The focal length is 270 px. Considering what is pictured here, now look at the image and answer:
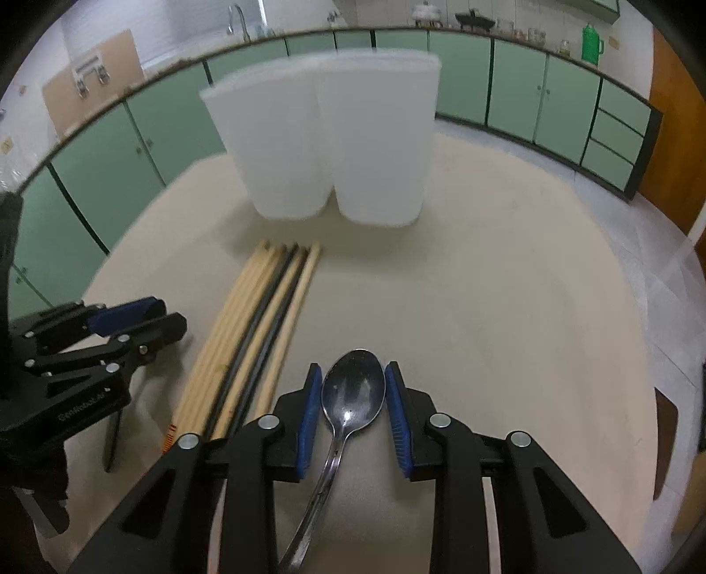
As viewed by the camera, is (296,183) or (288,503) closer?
(288,503)

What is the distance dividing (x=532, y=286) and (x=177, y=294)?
256 millimetres

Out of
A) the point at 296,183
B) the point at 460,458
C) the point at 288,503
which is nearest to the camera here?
the point at 460,458

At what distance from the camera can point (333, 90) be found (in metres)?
0.107

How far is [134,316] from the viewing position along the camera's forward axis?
0.137 metres

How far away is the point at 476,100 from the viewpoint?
1.356 m

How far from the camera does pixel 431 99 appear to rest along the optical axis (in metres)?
0.107

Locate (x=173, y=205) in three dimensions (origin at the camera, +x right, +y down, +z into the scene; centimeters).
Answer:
(-22.1, -11.6, 26.4)

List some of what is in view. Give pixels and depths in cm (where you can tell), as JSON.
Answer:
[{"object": "metal spoon", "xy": [353, 397], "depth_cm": 11.5}, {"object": "sink tap", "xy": [243, 26]}]

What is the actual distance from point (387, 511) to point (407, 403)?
56mm

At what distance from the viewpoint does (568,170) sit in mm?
1194

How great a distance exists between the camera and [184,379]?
13.8 cm

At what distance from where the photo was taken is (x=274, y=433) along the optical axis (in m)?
0.073

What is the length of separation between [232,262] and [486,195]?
0.218 meters

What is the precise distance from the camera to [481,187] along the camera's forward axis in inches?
8.26

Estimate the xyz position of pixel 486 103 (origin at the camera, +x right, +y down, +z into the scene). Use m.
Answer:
(0.912, -1.351, 1.327)

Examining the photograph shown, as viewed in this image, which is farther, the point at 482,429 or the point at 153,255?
the point at 153,255

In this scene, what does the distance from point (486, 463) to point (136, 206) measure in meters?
1.484
